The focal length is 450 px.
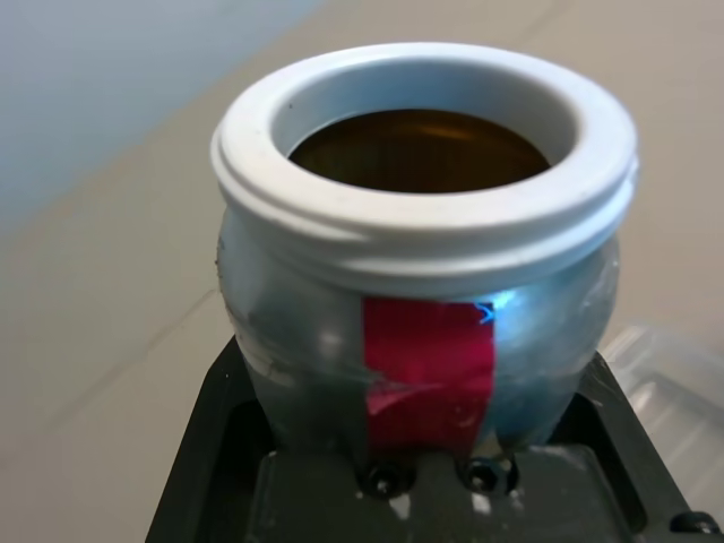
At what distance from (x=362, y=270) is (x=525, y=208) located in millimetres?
20

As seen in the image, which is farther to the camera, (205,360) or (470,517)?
(205,360)

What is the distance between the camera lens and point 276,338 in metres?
0.064

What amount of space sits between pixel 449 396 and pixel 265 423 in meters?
0.039

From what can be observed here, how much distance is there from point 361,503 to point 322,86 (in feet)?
0.212

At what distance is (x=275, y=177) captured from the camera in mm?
56

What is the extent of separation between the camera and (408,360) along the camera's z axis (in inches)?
2.24

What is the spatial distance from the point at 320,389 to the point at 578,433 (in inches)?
1.96

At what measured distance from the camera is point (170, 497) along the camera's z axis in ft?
0.220

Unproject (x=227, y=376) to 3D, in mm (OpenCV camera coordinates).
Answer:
(-26, 20, 85)

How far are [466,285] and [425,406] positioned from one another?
0.018 metres

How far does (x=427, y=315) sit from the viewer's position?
5.5 cm

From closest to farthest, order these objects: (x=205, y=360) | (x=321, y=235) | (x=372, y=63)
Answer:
(x=321, y=235) → (x=372, y=63) → (x=205, y=360)

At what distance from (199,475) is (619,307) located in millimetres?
270

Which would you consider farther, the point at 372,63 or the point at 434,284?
the point at 372,63

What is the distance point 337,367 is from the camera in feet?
0.199

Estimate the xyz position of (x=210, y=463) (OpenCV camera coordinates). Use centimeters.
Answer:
(-2.4, 3.0, 7.1)

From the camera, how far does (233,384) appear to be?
0.084 m

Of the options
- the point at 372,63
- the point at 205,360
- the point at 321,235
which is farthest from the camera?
the point at 205,360

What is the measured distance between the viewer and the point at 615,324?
0.862 ft

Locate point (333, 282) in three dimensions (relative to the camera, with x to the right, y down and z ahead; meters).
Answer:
(-0.004, 0.001, 0.056)

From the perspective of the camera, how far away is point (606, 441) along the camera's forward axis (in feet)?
0.243

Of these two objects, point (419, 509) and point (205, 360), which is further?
point (205, 360)
